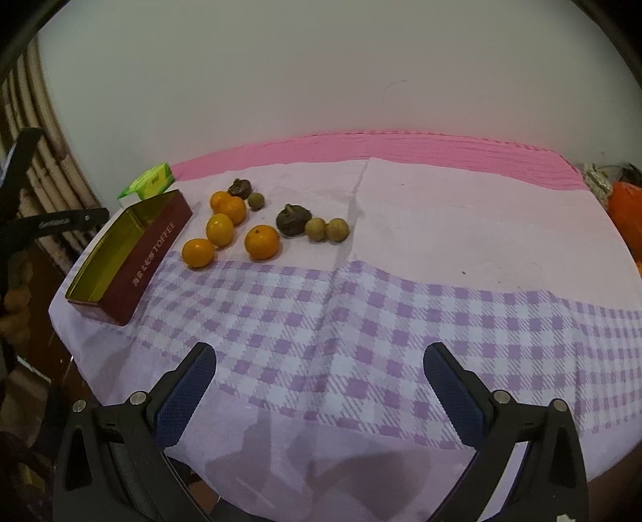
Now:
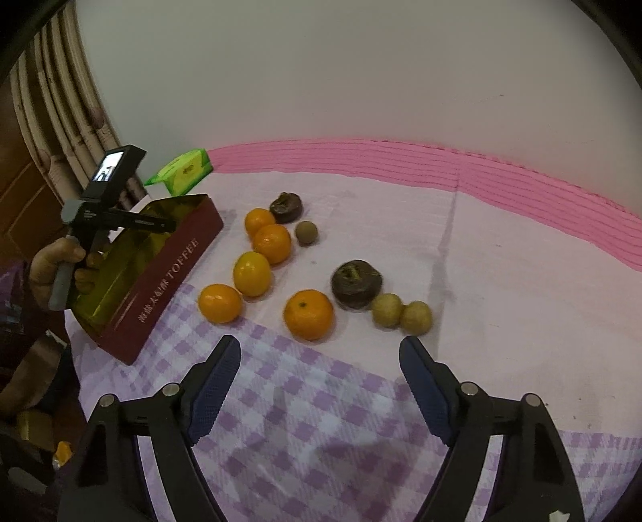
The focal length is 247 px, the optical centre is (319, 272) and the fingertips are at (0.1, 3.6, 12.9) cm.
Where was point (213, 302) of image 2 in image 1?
[193, 249]
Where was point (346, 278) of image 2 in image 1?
[284, 214]
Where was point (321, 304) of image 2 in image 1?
[269, 231]
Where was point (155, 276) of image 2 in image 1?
[142, 252]
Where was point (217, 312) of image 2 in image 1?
[196, 257]
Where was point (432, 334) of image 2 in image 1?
[349, 237]
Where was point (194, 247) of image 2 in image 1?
[172, 228]
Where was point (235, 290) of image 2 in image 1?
[209, 242]
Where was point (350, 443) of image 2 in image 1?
[303, 314]
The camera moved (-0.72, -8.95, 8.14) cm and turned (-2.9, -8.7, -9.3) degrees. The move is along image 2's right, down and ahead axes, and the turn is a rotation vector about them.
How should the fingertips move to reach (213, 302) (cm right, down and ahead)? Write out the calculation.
In image 1: (193, 249)
Lens distortion: too large to triangulate
Depth by eye ~ 20.6 cm
Right of the camera ~ -9.5 cm
Down from the camera ~ 2.6 cm
Offset = (right, down, depth) - fingertips = (-9.5, 2.6, 20.6) - (0.1, 3.6, 12.9) = (-9.6, -1.0, 7.7) cm
Between the fingers? no
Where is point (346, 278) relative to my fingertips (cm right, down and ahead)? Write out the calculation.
In image 1: (284, 214)
Lens distortion: small
Corrected for the turn = (284, 214) rotated by (2.9, 8.7, 9.3) degrees = (332, 199)
Disparity in y = 199 - 278 = -79 px
Pixels from centre = 199 - 272 = -73 px
Depth = (focal length * move down - pixels from centre * move ahead) / disparity = (247 * (-8.95) - (-73) * 8.14) / (-79) = (-2210.65 - (-594.22)) / (-79) = -1616.43 / (-79) = 20.5 cm
Right of the camera = (x - centre x) * depth / focal length = (346 - 319) * 20.5 / 247 = 2.2 cm
Down from the camera = (y - centre y) * depth / focal length = (278 - 272) * 20.5 / 247 = 0.5 cm
Offset = (right, down, depth) - fingertips = (2.2, 0.5, 20.5) - (0.1, 3.6, 12.9) = (2.1, -3.1, 7.6) cm
Between the fingers? no
